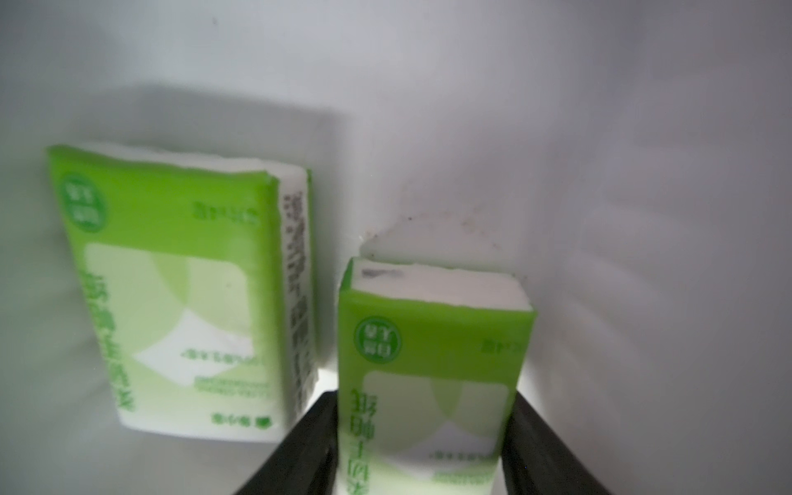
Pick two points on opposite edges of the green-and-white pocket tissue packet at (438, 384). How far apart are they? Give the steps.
True size ≈ 4.8 cm
Opposite edges: (339, 374), (516, 392)
Size in the image = sqrt((516 - 339)^2 + (392 - 374)^2) = 178 px
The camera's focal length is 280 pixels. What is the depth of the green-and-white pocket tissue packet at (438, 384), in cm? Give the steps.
Distance = focal length * true size / size in the image = 280 * 4.8 / 178 = 7.6 cm
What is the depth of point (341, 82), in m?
0.077
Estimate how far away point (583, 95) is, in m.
0.077
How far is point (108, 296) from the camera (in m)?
0.071
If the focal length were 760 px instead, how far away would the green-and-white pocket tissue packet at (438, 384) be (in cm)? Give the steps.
Distance = focal length * true size / size in the image = 760 * 4.8 / 178 = 20.5 cm
